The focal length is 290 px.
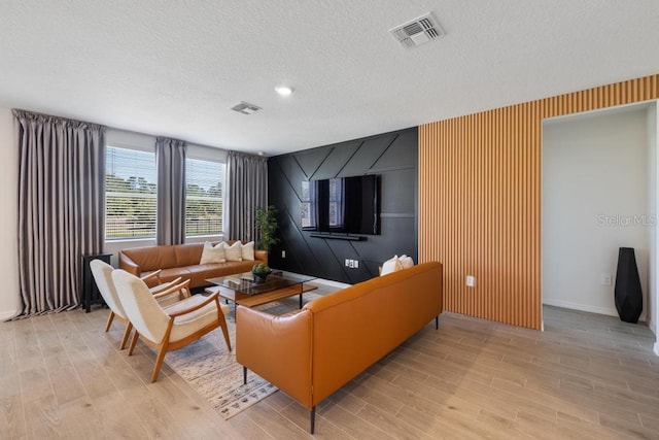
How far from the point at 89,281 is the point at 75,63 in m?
2.82

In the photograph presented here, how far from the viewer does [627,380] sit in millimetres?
2311

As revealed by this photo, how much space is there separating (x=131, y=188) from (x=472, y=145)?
5163mm

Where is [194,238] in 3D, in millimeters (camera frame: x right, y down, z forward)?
(-2576, 353, 5531)

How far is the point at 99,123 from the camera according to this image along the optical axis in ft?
13.8

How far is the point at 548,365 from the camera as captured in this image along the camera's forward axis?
256 cm

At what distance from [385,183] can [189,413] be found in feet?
12.4

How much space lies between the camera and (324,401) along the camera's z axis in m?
2.09

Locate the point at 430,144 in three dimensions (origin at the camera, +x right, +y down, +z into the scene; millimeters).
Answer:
(1433, -1062, 4109)

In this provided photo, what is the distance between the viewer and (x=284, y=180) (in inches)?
247

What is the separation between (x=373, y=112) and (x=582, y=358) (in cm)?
335

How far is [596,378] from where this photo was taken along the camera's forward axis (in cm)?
234

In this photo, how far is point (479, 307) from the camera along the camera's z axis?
12.2 ft

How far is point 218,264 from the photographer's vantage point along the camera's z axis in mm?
5023

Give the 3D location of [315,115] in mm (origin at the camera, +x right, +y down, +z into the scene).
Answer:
(-185, -1384, 3869)

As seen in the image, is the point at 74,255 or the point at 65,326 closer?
the point at 65,326

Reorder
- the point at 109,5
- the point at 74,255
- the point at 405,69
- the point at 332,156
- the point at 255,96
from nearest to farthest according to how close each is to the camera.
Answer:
the point at 109,5, the point at 405,69, the point at 255,96, the point at 74,255, the point at 332,156

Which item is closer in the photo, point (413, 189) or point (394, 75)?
point (394, 75)

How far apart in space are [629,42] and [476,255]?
2397mm

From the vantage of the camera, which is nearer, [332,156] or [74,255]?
[74,255]

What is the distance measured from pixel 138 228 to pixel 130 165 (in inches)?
40.4

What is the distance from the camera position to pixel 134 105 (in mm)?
3477

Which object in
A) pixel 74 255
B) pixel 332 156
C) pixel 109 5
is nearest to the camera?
pixel 109 5
